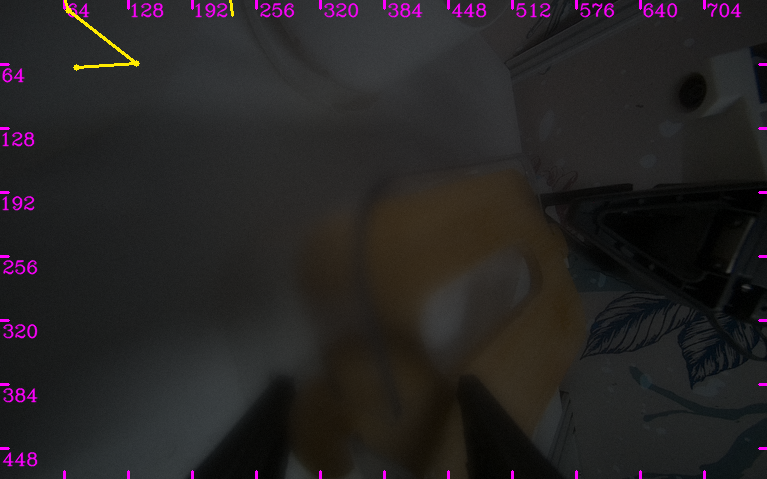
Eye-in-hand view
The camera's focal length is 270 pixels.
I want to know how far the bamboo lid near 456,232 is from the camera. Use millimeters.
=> about 121 mm
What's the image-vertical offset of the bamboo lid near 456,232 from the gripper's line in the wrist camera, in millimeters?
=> up: 34 mm
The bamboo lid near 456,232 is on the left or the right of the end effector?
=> right
